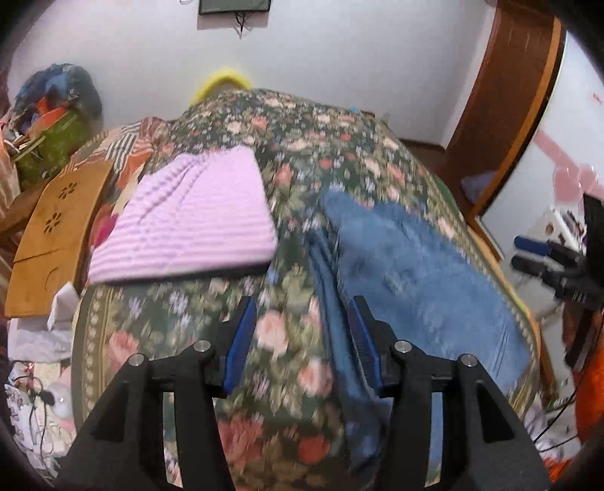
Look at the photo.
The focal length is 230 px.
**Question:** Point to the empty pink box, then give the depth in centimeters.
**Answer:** No empty pink box in view, so I can't say.

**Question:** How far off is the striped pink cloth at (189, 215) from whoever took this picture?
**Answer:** 31 centimeters.

